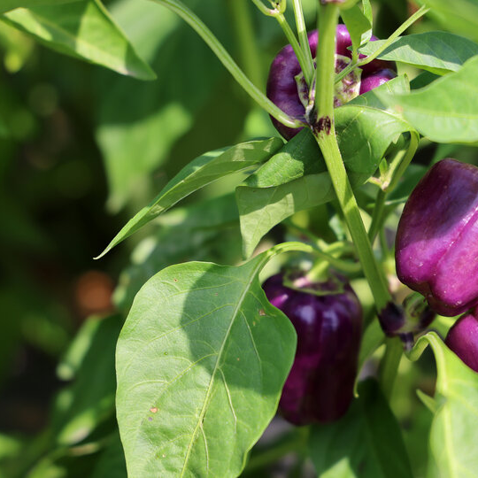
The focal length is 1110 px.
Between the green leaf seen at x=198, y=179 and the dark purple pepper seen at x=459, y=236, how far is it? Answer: around 129 mm
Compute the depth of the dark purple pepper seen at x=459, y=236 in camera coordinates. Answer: around 533 mm
